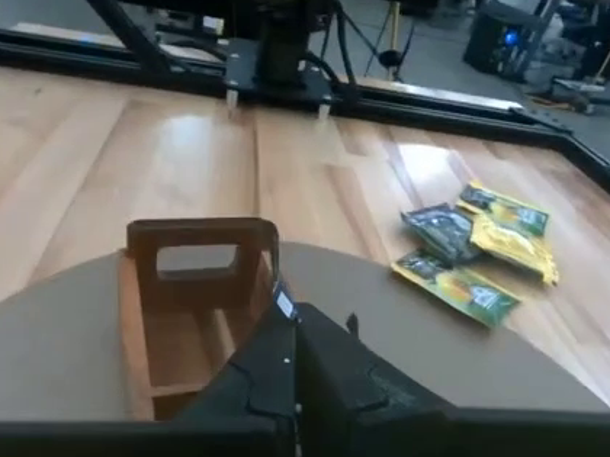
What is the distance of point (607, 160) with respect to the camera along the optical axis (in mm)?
575

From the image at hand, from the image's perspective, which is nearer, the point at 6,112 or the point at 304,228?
the point at 304,228

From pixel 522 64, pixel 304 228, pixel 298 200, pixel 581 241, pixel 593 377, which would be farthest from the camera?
pixel 522 64

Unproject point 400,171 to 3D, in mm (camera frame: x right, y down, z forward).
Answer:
(92, -55, 481)

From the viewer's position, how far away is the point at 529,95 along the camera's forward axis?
421.5 centimetres

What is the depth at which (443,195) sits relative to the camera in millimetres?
459

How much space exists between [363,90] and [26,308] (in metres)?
0.492

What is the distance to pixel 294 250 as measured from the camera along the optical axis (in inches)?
13.04

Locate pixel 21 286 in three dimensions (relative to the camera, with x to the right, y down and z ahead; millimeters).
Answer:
(-158, 32, 244)

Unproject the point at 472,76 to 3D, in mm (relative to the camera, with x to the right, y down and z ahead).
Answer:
(1479, -1359, 4456)

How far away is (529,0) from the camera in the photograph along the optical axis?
4.619 m

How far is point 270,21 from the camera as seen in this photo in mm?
509

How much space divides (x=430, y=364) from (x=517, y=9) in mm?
5120

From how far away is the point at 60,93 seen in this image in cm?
46.3

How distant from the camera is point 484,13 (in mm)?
4525

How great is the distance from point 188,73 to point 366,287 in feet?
1.141

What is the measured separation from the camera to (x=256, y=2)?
1.624ft

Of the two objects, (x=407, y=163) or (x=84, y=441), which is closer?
(x=84, y=441)

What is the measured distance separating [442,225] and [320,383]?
331 millimetres

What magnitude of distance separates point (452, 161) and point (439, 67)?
169.74 inches

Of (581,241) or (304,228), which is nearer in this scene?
(304,228)

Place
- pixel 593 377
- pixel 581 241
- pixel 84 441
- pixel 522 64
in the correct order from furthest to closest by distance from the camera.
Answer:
pixel 522 64
pixel 581 241
pixel 593 377
pixel 84 441

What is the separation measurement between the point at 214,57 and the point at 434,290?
484mm
